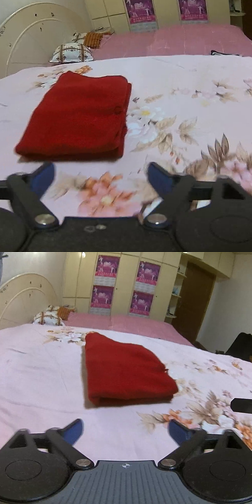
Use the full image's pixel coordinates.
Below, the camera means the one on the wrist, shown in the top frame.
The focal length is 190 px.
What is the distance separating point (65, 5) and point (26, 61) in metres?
1.073

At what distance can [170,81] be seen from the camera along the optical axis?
45.6 cm

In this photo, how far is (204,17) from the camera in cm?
215.9

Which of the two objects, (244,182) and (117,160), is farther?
(117,160)

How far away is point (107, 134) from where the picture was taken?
28.7 cm

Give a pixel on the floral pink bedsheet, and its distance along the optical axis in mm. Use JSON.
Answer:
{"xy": [209, 110], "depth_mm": 337}

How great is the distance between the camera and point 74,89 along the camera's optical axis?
0.405 meters

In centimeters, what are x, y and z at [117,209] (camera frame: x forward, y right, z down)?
(22.5, -0.8, 10.6)

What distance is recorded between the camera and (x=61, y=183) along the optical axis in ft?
0.899

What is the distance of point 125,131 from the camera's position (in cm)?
33.3

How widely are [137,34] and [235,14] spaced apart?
5.377 feet

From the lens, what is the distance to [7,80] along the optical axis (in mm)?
770

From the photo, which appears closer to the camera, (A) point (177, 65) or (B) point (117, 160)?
(B) point (117, 160)

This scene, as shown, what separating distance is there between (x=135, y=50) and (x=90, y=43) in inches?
24.65

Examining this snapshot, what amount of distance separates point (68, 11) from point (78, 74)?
2040mm

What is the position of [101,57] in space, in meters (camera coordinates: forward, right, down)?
(1.602, -0.205, -0.607)

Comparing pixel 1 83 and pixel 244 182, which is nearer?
pixel 244 182

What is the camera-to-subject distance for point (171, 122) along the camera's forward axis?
13.15 inches
